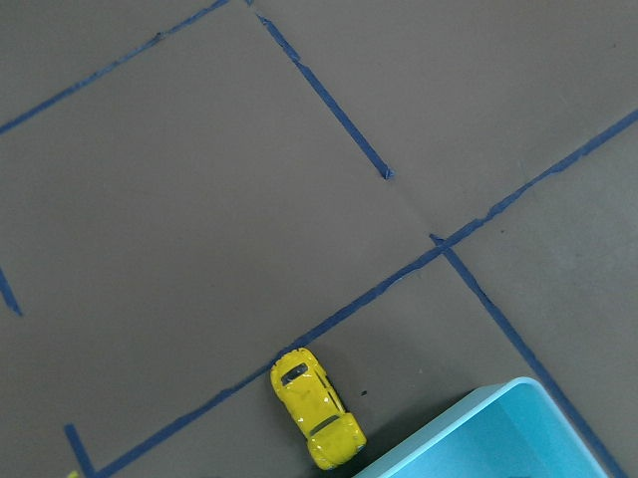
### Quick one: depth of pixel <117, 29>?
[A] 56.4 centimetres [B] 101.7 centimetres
A

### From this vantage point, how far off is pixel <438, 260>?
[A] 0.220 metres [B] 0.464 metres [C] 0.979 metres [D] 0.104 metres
B

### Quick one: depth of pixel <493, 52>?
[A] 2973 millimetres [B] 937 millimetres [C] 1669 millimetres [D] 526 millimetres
D

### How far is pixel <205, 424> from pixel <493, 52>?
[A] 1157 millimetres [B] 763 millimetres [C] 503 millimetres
C

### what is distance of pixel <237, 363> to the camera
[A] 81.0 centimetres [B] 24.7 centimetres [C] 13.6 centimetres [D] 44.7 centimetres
D

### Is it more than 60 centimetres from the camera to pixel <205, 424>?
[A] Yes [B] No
B

